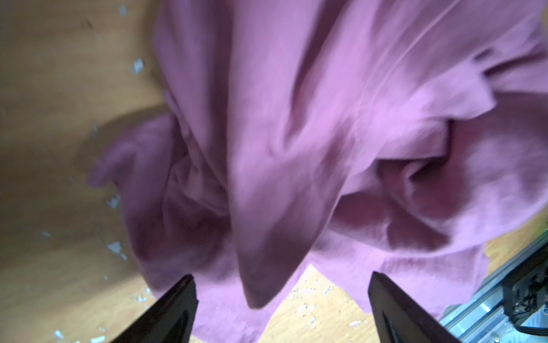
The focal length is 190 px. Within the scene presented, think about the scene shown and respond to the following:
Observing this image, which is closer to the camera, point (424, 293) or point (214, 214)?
point (214, 214)

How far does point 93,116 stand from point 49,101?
17 millimetres

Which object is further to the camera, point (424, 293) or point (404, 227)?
point (424, 293)

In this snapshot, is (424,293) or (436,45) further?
(424,293)

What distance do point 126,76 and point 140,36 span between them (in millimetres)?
21

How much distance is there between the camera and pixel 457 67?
7.7 cm

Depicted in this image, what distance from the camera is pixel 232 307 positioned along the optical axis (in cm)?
13.1

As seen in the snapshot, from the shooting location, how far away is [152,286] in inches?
4.35

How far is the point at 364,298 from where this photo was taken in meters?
0.14

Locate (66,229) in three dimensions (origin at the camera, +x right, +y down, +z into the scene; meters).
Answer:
(-0.109, 0.028, 0.104)

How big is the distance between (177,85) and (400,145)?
11.5 cm

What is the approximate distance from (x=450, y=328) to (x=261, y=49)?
334mm

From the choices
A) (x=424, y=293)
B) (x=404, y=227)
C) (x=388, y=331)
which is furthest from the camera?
(x=424, y=293)

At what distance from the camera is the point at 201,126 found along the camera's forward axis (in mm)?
93

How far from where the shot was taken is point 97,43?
98 mm

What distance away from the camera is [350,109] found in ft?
0.28

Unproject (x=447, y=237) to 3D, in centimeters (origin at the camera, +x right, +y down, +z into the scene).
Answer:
(8.3, 3.0, 9.0)

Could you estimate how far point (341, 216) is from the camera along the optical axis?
0.12 metres

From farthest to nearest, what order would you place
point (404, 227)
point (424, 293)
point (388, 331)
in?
point (424, 293) → point (404, 227) → point (388, 331)

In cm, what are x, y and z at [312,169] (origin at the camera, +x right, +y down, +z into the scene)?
(1.8, -0.1, 9.1)

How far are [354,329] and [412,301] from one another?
0.15 metres

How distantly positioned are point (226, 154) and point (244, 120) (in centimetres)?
2.2

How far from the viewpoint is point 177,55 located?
87mm
